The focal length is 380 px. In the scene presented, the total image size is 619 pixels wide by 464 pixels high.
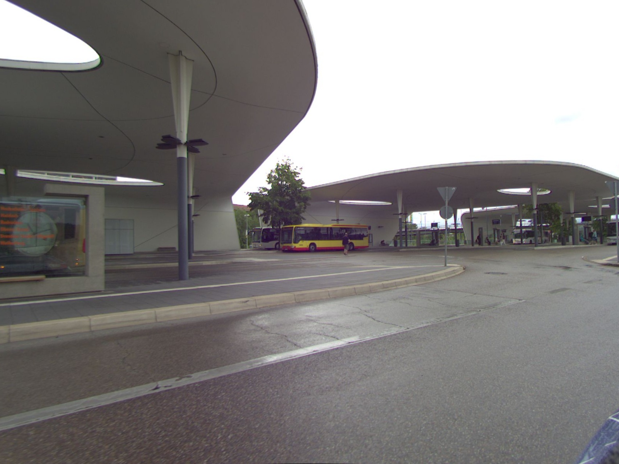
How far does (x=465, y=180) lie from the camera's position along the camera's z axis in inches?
1541

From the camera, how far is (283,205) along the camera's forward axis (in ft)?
141

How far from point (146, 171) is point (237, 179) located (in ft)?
29.2

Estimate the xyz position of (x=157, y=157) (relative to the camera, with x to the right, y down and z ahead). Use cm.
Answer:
(-1039, -493, 2626)

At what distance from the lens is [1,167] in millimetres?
28134

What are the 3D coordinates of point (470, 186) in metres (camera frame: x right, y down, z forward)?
(18.52, -4.99, 43.97)

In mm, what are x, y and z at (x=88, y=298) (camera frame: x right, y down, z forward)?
(-4697, 1362, 8224)

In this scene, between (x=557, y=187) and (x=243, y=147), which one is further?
(x=557, y=187)

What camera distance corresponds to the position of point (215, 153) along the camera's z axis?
2566 centimetres

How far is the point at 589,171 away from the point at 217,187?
125ft

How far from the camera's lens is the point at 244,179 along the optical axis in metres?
38.6

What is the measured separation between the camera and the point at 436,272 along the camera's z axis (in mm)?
12929

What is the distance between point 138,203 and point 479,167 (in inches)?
1458

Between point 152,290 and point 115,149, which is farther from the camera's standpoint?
point 115,149

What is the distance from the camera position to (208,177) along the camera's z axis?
113 feet

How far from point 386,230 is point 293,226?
118 ft

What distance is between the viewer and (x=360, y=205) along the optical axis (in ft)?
215

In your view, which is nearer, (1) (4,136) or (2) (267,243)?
(1) (4,136)

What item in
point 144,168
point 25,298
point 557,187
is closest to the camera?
point 25,298

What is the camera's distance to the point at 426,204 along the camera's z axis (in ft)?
207

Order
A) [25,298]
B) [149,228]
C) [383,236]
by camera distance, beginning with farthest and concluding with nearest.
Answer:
[383,236], [149,228], [25,298]

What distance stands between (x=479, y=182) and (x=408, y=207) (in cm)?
2595

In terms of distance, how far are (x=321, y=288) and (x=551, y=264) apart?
13870 mm
